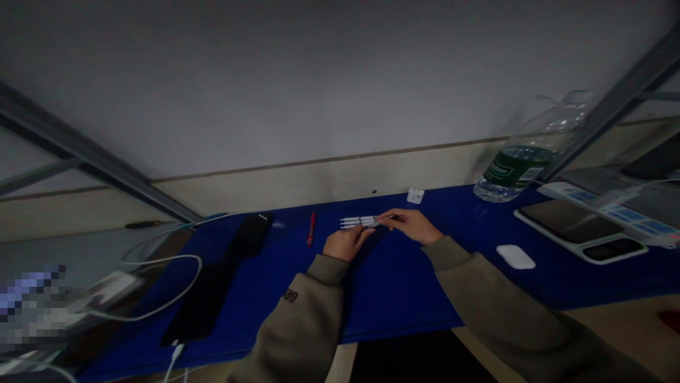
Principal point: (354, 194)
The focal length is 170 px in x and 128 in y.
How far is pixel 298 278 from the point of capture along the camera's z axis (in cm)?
30.4

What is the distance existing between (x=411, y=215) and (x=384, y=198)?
21.0cm

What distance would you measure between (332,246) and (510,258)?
0.354 m

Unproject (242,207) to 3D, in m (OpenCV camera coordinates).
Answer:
(-0.360, 0.056, 0.555)

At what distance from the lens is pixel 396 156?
1.569ft

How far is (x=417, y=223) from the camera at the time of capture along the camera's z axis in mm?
348

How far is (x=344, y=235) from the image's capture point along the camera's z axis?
1.129 ft

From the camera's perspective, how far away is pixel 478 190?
504 millimetres

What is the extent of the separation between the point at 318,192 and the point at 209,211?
0.359m

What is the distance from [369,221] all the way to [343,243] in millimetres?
144

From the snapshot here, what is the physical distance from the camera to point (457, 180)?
0.559 metres

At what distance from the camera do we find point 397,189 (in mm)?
555

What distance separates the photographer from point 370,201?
553 mm

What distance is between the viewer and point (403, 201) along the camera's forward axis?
1.790 feet

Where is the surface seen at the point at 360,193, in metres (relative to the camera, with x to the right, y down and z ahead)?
(0.018, -0.004, 0.557)

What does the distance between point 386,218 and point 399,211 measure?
0.034 meters

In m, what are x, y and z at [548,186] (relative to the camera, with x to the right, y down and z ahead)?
(0.551, -0.027, 0.492)
